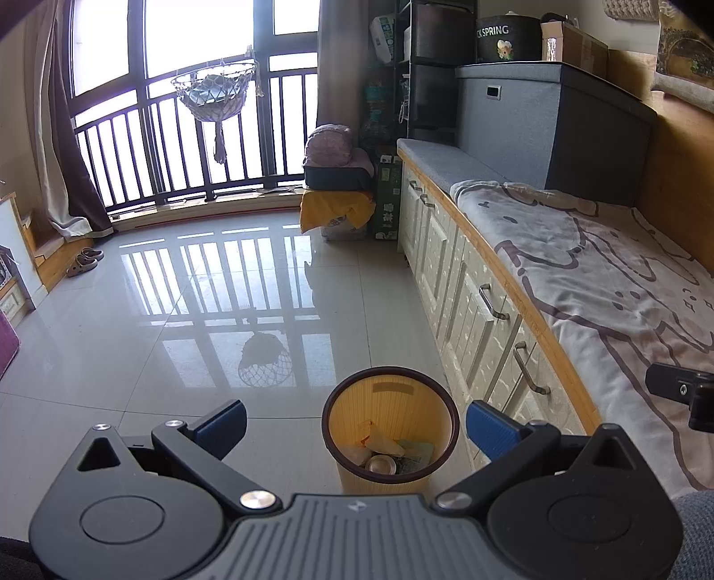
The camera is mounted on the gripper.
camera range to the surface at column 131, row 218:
6ft
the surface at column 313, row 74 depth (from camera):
5ft
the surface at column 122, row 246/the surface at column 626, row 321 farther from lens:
the surface at column 122, row 246
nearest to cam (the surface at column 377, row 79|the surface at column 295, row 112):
the surface at column 377, row 79
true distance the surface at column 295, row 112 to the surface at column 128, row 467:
7ft
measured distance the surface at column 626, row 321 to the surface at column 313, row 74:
7ft
